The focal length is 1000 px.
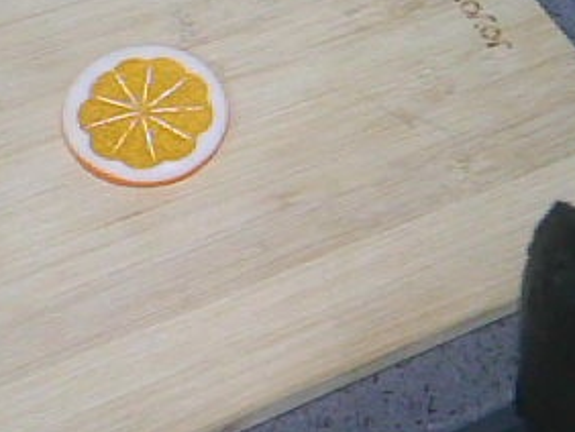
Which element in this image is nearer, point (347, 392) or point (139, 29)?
point (347, 392)

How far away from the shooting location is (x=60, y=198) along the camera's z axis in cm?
32.1

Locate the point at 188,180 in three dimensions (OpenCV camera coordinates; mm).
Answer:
(-33, -12, 329)

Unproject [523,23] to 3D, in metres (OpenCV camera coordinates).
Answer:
(0.087, -0.072, 0.374)

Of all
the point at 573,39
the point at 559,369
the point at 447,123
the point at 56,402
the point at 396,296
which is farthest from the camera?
the point at 573,39

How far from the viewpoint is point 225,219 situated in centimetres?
32.3

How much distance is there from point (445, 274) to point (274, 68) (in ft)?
0.31

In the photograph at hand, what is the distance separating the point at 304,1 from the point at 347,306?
0.12 m

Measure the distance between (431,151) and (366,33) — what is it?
0.178 ft

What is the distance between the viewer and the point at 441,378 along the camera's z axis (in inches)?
12.41

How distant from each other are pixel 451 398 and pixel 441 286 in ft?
0.11

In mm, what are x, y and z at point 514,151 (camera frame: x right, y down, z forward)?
(77, -22, 346)

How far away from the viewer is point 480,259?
326mm

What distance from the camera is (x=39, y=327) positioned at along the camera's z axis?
0.986 ft

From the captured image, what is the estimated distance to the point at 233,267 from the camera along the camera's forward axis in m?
0.32

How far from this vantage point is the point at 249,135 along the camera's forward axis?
1.116 feet

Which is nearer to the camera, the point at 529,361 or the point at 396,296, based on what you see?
the point at 529,361

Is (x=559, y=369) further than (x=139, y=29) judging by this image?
No

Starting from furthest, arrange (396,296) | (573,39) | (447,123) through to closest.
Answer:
(573,39), (447,123), (396,296)

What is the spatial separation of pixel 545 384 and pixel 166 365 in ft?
0.68

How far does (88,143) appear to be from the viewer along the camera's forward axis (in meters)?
0.33

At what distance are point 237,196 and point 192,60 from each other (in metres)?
0.06

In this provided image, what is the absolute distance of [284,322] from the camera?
0.31 metres
